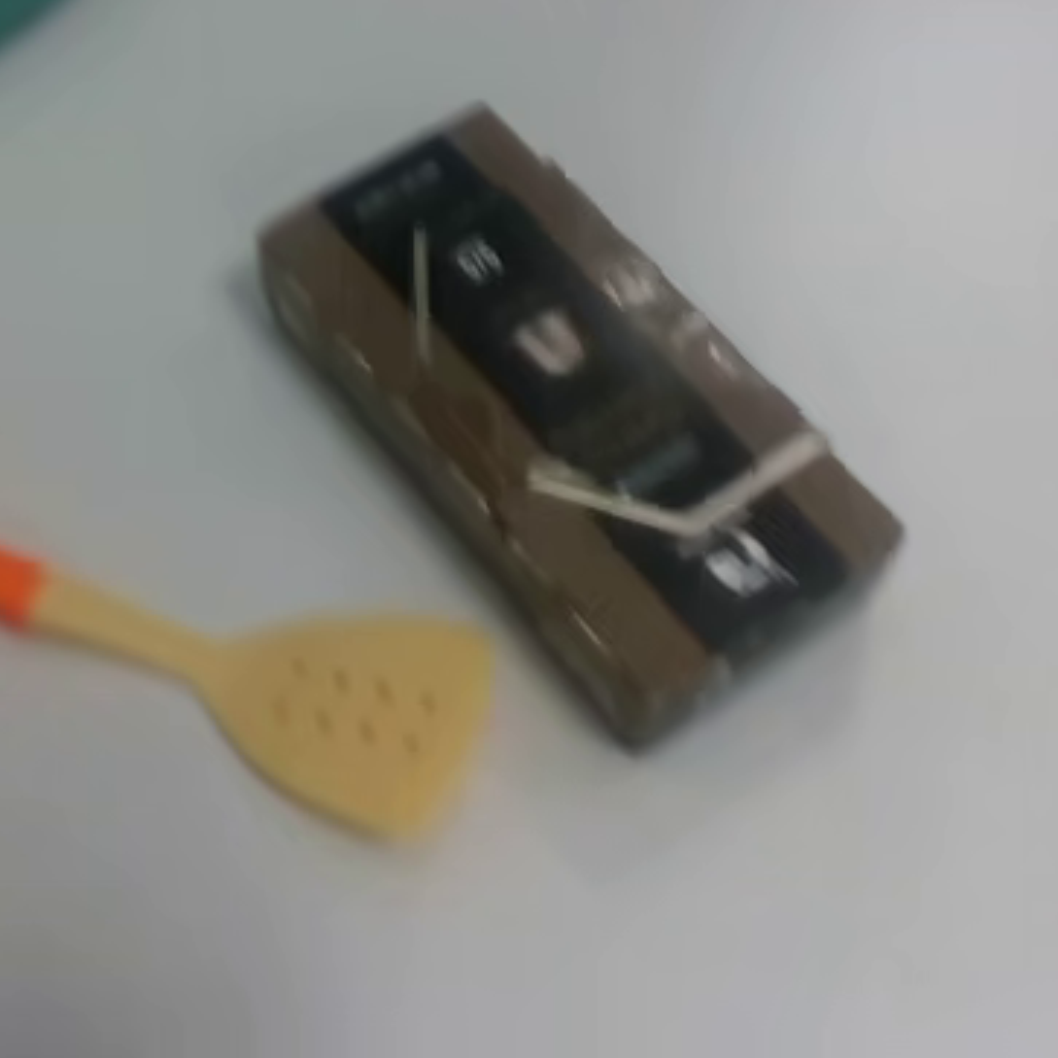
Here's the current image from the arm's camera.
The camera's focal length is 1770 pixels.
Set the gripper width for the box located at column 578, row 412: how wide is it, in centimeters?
Probably around 7.2 centimeters.
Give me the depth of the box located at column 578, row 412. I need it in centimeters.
Maybe 38.0 centimeters.
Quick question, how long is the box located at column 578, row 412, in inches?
Somewhere around 5.6 inches.
